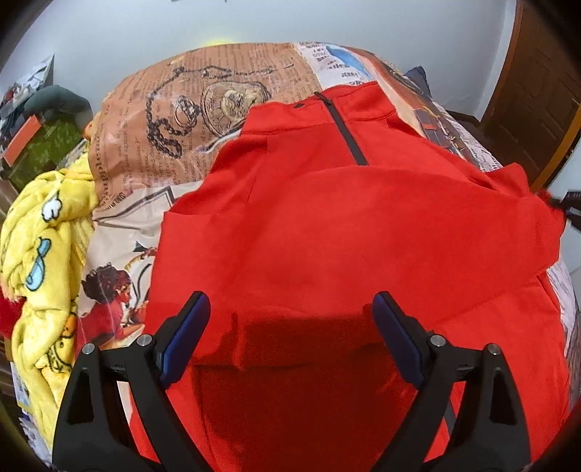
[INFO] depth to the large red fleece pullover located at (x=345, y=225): 6.8 inches
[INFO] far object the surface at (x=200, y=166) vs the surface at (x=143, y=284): the surface at (x=200, y=166)
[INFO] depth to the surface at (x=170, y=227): 10.5 inches
